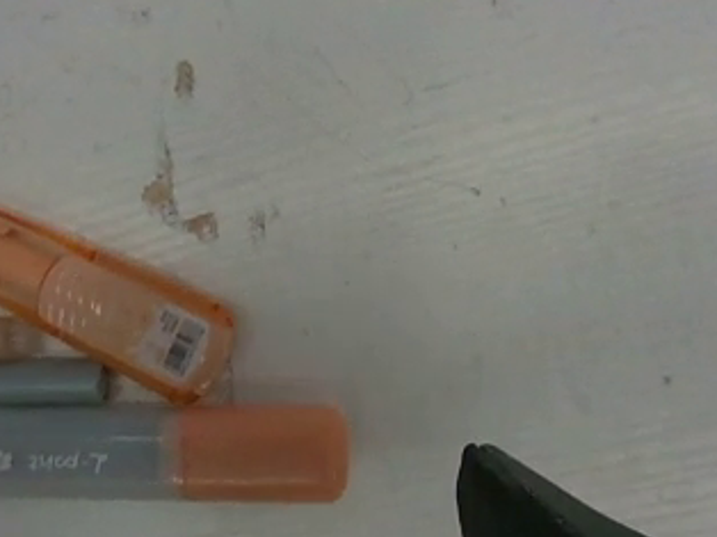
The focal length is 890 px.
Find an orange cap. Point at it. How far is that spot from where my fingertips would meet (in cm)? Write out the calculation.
Where the fingertips would meet: at (225, 453), depth ≈ 14.8 cm
Orange cap: at (238, 453), depth ≈ 21.8 cm
Ahead = object depth - fingertip depth = 21.8 - 14.8 = 7.0 cm
Right of the fingertips ≈ -0.1 cm
Down from the fingertips ≈ 1.2 cm
Distance = √(ahead² + right² + down²) = √(7.0² + (-0.1)² + 1.2²) = 7.1 cm
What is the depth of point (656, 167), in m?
0.22
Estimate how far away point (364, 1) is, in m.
0.22
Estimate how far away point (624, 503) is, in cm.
22.6
